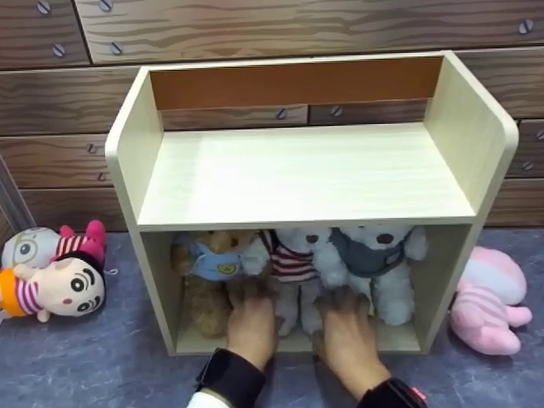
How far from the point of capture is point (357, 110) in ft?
2.43

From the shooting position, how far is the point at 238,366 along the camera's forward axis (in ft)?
1.71

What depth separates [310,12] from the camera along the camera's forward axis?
24.66 inches

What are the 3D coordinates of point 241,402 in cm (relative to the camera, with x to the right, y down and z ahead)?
(-3.8, 23.7, 51.1)

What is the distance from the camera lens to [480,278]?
0.71m

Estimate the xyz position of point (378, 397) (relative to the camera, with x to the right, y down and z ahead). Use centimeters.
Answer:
(12.0, 22.1, 50.3)

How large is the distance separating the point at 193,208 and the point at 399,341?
40.2 centimetres

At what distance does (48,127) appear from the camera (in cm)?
74.6

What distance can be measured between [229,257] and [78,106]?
0.37 metres

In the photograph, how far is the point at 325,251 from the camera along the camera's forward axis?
64.0 centimetres

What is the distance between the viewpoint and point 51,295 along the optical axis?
67.7cm

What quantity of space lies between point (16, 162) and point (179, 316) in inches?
17.57

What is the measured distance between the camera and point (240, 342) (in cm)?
56.1

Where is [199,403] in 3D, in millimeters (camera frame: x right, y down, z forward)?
(-85, 232, 493)

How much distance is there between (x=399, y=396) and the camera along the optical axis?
0.49 meters

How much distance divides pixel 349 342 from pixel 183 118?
0.45 metres

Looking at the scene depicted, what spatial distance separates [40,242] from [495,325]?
2.538 ft
